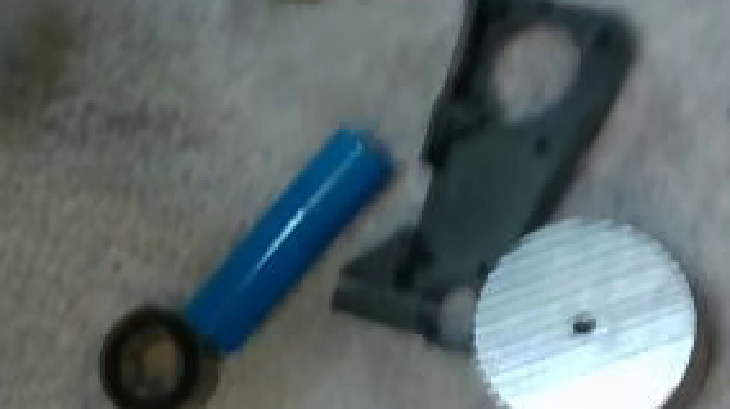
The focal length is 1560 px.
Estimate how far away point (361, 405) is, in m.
0.40
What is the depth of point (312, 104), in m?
0.42
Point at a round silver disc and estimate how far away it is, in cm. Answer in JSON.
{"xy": [584, 317], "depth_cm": 35.2}
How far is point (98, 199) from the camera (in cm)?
43.5
